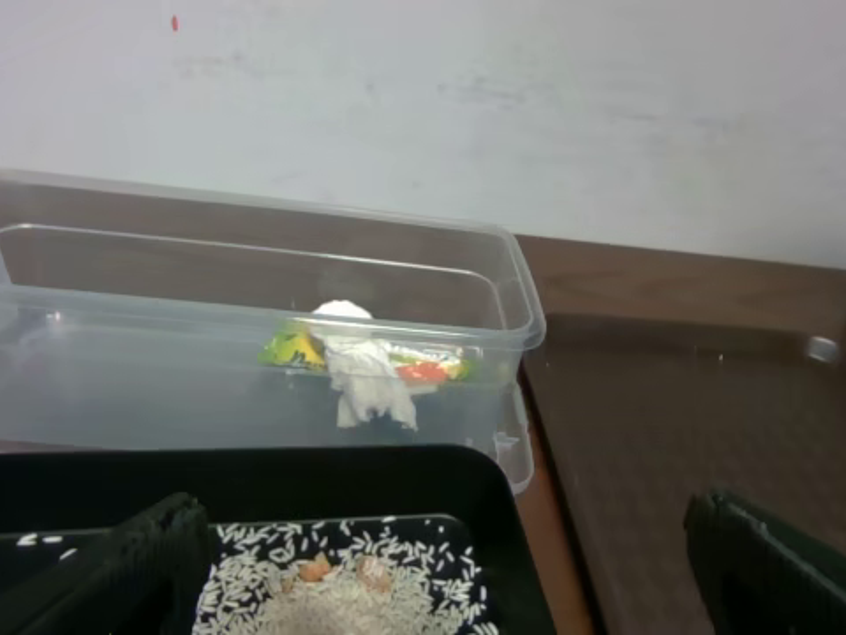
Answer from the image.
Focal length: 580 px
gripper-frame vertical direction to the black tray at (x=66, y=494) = down
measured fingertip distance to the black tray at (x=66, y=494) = 224 millimetres
